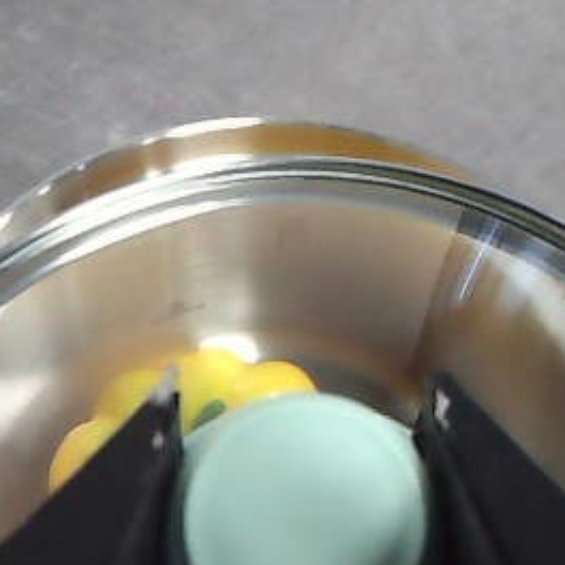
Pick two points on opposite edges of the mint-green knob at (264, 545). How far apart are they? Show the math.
Physical size ≈ 2.7 cm
Endpoints: (169, 551), (429, 535)
Size in the image = √((429 − 169)² + (551 − 535)²) = 260 px
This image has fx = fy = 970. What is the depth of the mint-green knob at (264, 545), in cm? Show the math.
Depth = focal length × physical size / size in the image = 970 × 2.7 / 260 = 10.1 cm
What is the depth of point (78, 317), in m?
0.16
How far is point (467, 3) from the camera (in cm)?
51.8
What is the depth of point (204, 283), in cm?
17.1
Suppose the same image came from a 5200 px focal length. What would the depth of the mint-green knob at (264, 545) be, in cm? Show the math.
Depth = focal length × physical size / size in the image = 5200 × 2.7 / 260 = 54.0 cm
